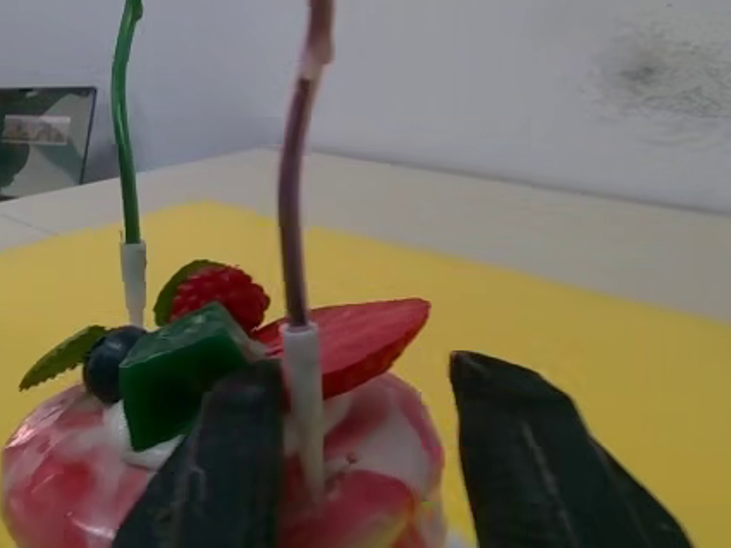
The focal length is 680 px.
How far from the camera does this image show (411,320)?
11.2 cm

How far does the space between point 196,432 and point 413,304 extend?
0.050 meters

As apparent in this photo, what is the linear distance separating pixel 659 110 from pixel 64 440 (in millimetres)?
636

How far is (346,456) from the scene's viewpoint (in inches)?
3.94

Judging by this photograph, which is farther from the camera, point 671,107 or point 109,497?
point 671,107

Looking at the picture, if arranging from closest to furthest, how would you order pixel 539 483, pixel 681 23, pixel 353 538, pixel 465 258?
pixel 539 483 < pixel 353 538 < pixel 465 258 < pixel 681 23

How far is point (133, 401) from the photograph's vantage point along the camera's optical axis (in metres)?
0.098

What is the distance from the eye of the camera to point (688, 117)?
0.620 meters

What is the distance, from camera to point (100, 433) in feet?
0.357

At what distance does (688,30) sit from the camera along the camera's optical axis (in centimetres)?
60.2

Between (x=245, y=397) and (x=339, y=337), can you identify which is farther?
(x=339, y=337)

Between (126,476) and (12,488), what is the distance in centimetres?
2.4

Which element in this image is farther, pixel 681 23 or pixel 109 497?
pixel 681 23

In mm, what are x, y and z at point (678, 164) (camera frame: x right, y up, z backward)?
(282, 98, -634)

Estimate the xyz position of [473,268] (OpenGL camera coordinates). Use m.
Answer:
(0.067, 0.002, -0.424)

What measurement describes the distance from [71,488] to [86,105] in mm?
1154

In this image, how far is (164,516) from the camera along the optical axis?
64 millimetres

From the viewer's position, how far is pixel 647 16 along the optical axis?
61.9 cm

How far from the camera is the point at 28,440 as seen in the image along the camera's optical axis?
0.115 m

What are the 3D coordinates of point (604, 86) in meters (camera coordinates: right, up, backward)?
(0.224, 0.175, -0.658)

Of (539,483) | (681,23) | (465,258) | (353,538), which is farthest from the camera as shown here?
(681,23)

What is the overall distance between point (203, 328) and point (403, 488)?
0.038m

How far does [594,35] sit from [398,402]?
0.626 meters
